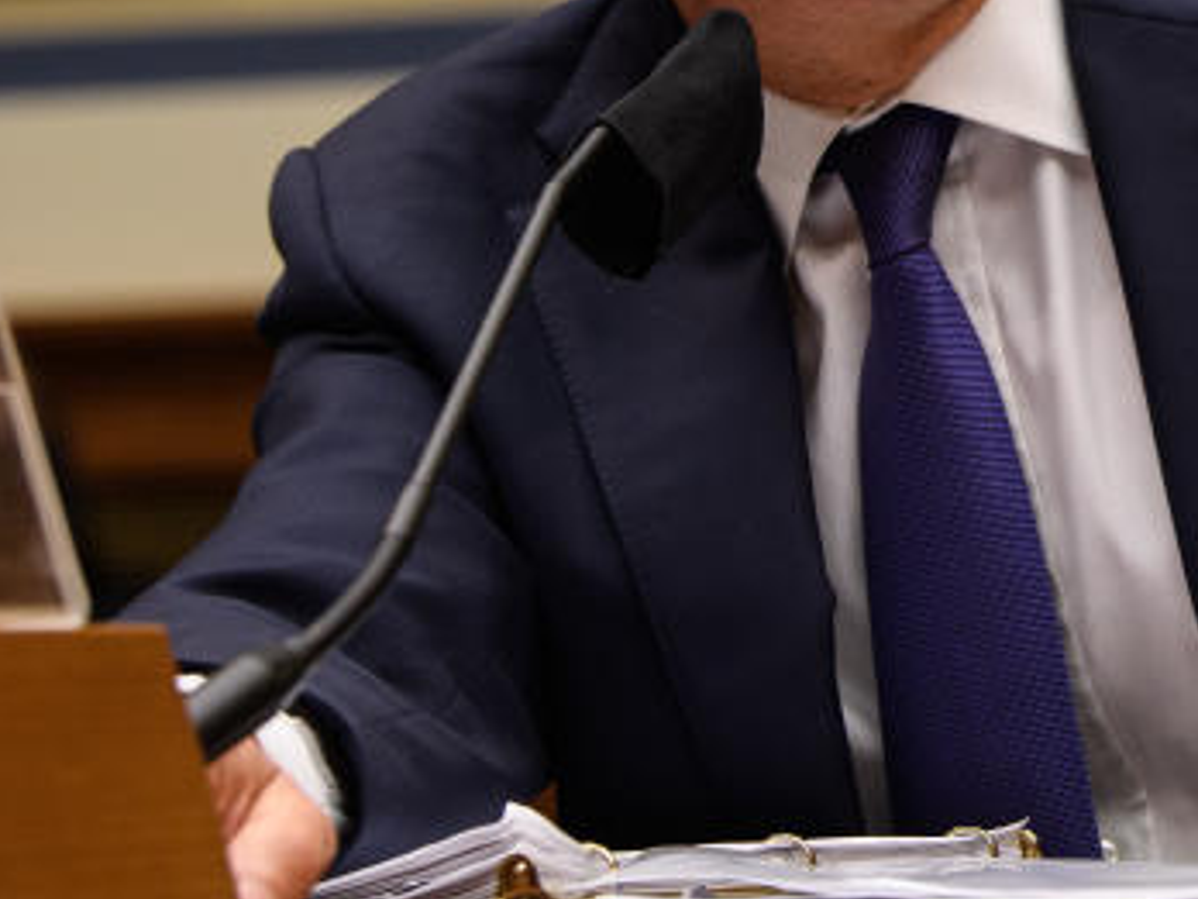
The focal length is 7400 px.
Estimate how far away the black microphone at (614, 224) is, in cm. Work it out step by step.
Edges: (756, 48), (185, 709)
True size across the line of sight ≈ 27.9 cm
Apparent size = sqrt((756 - 185)^2 + (709 - 48)^2) = 873 px
Distance = focal length * true size / apparent size = 7400 * 27.9 / 873 = 236.5 cm
